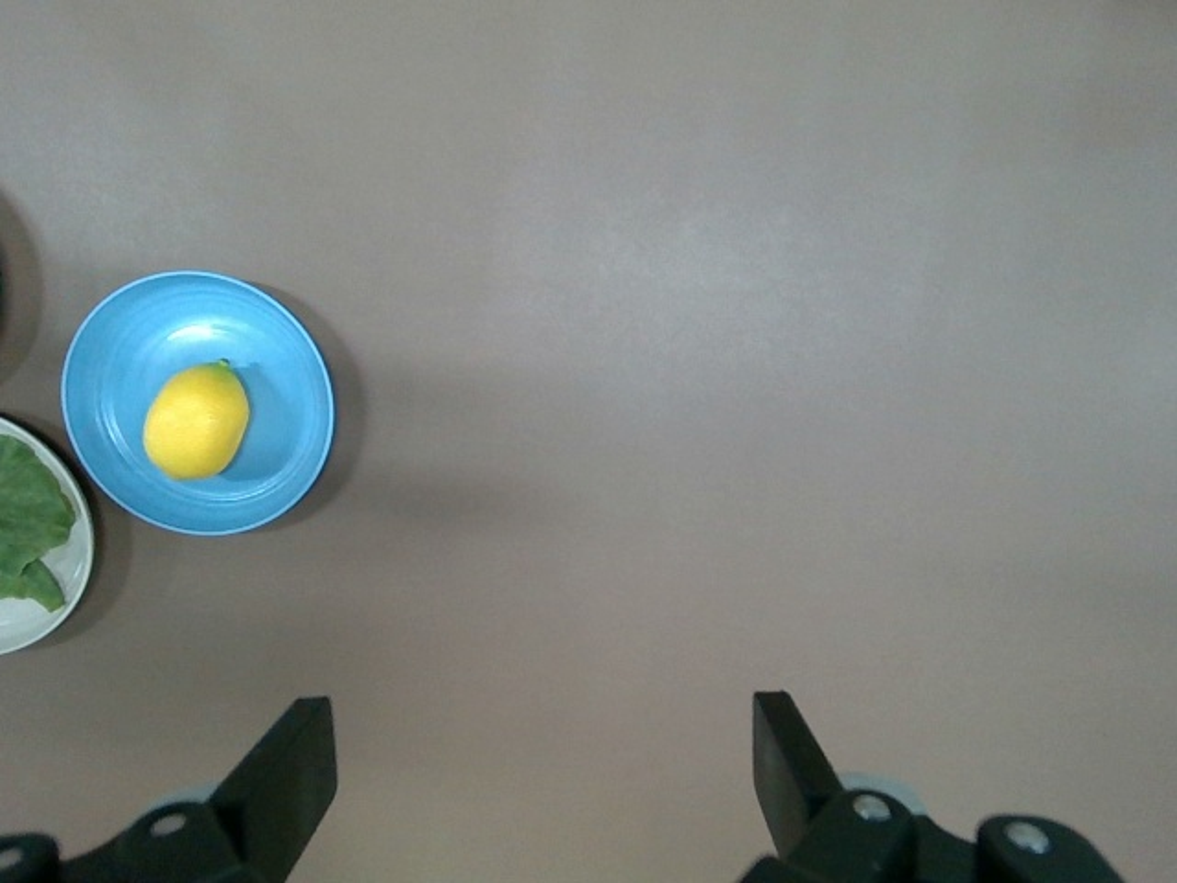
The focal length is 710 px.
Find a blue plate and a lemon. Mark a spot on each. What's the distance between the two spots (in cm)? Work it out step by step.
Blue plate: at (111, 350), depth ≈ 53.1 cm
Lemon: at (194, 422), depth ≈ 49.2 cm
Offset in the image plane ≈ 10.2 cm
Depth offset = 53.1 − 49.2 = 3.9 cm
Distance = √(offset in the image plane² + depth offset²) = √(10.2² + 3.9²) = 10.9 cm
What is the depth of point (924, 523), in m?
0.591
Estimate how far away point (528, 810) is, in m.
0.619
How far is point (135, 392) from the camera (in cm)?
54.1
